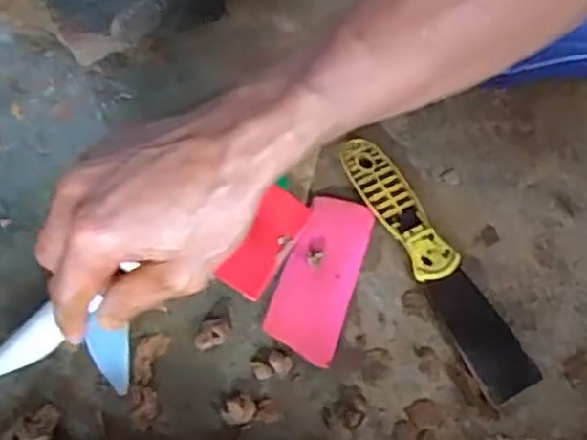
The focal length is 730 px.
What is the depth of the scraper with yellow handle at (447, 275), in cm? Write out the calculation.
Edges: (350, 138), (519, 394)
Actual size ≈ 19.5 cm
Size in pixels = √((519 - 350)² + (394 - 138)²) = 307 px
Distance from the camera = focal length × actual size / size in pixels = 730 × 19.5 / 307 = 46.4 cm
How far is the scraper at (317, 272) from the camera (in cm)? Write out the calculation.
Edges: (344, 199), (293, 353)
Actual size ≈ 10.2 cm
Size in pixels = √((344 - 293)² + (353 - 199)²) = 162 px
Distance from the camera = focal length × actual size / size in pixels = 730 × 10.2 / 162 = 46.0 cm
